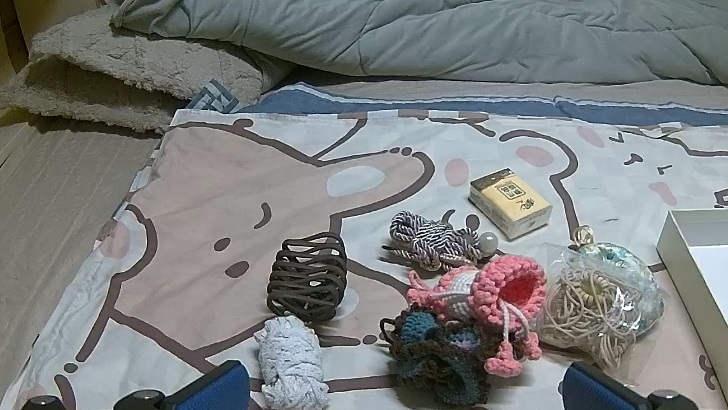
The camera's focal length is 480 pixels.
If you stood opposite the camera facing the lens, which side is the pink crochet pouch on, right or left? Left
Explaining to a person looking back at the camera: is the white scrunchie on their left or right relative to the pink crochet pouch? Right
